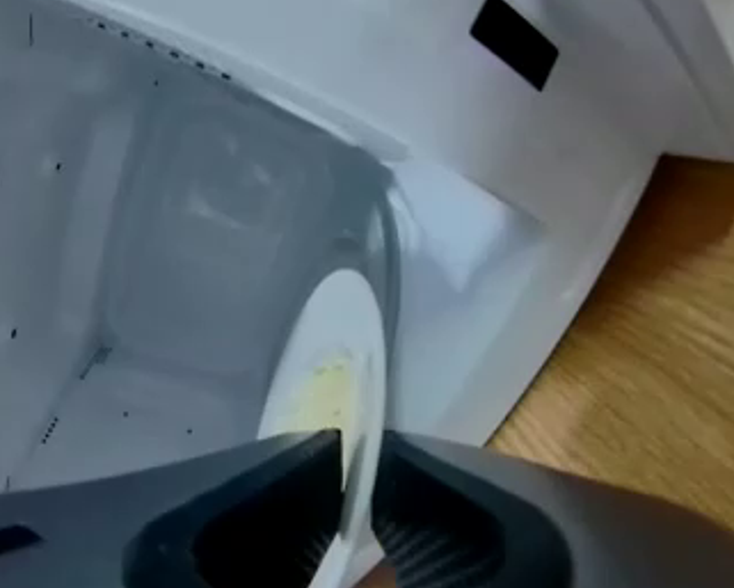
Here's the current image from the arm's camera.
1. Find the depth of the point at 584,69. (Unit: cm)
6.6
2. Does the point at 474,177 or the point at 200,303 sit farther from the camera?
point at 200,303
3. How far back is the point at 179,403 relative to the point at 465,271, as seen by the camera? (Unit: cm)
21.4
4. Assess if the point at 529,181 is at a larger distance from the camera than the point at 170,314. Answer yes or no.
No.
